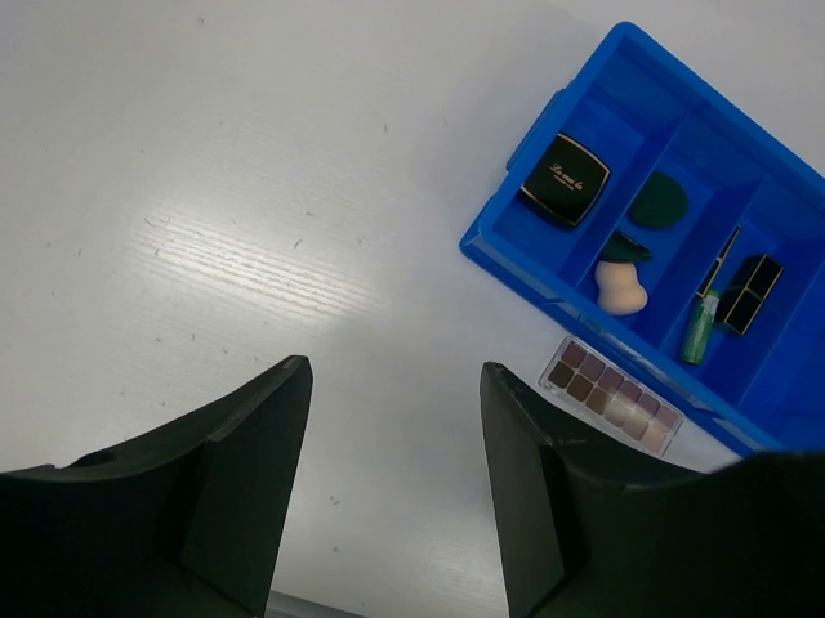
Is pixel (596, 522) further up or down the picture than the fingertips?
down

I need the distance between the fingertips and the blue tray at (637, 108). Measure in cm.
roughly 37.9cm

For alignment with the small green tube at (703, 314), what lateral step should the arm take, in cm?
right: 25.6cm

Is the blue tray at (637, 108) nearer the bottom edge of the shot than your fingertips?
no

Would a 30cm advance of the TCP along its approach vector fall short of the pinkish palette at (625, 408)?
no

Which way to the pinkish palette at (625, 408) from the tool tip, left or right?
right

